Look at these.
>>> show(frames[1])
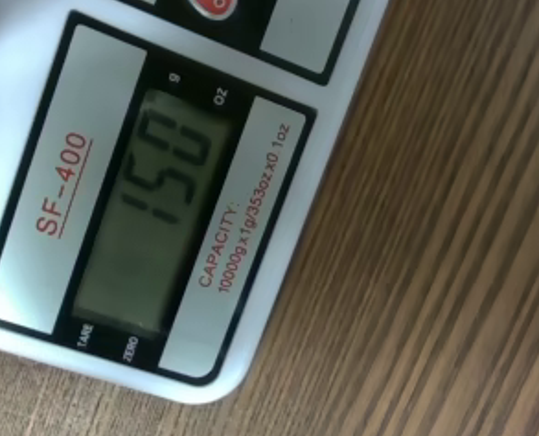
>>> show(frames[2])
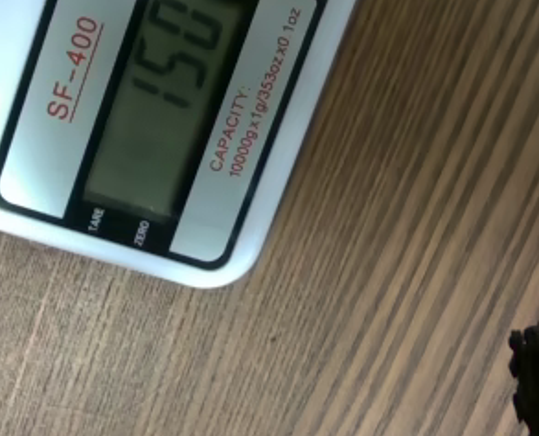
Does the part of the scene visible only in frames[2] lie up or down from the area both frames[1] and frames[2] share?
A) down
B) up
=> A) down
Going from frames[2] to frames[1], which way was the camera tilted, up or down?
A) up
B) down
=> A) up
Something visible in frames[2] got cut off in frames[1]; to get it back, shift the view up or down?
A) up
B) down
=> B) down
